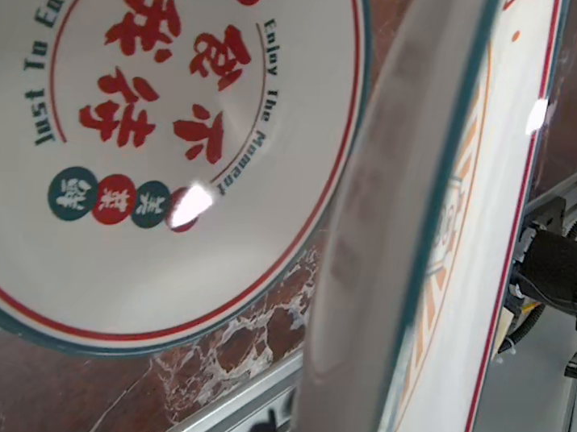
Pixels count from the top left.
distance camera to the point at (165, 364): 26.3 centimetres
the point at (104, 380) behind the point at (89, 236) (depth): 3.5 centimetres
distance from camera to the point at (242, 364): 30.1 centimetres
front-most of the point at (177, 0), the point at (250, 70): The point at (177, 0)
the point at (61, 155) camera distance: 19.0 centimetres
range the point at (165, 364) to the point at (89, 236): 8.1 centimetres
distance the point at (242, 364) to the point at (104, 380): 8.1 centimetres
